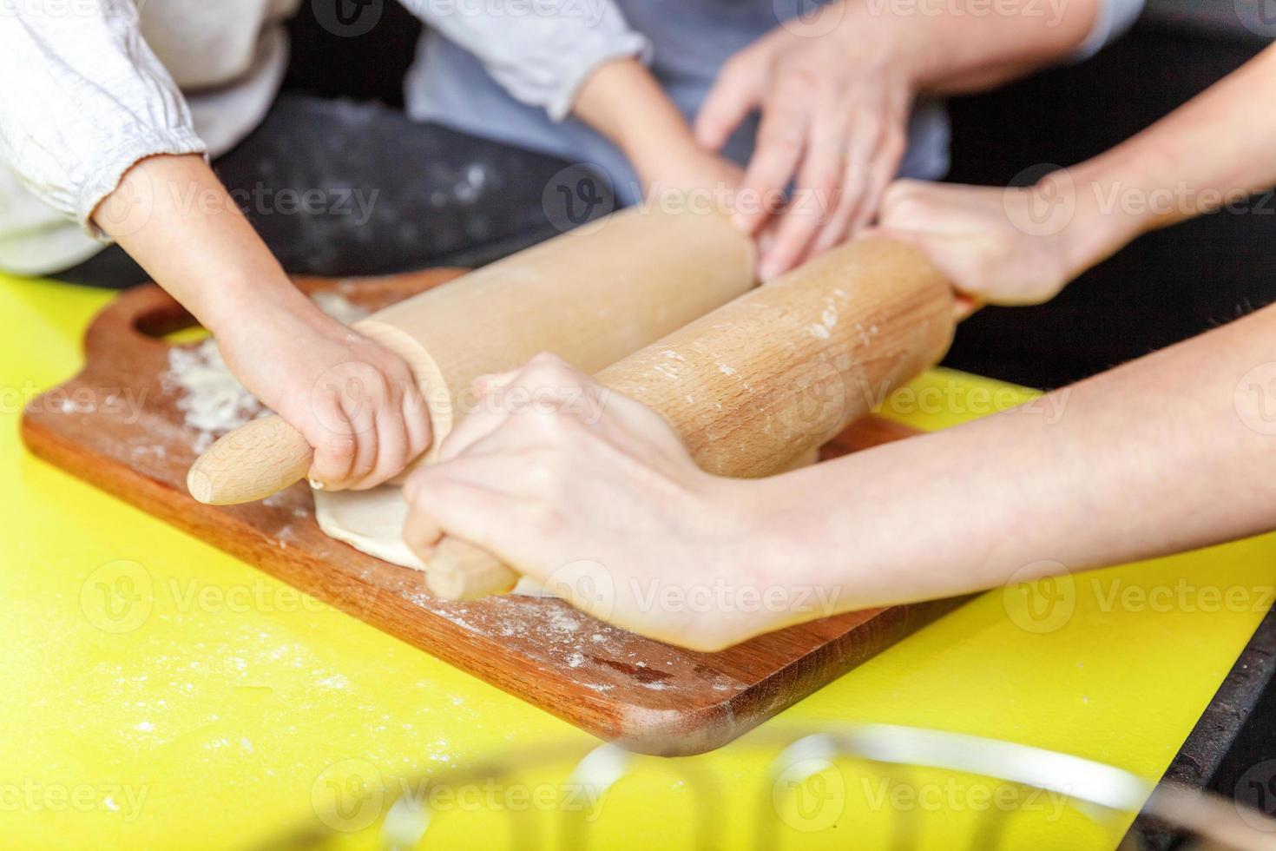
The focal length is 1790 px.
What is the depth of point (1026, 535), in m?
0.662
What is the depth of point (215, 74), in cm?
111.9
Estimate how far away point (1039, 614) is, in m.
0.837
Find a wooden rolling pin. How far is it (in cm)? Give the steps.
Pixel: (516, 324)
Endpoints: (187, 478), (733, 228)
Apparent span = √((733 − 187)² + (478 − 228)²) = 601 px
Real span ≈ 30.0 cm
Distance from the camera = focal length × real span ÷ apparent span = 1790 × 30.0 ÷ 601 = 89.4 cm
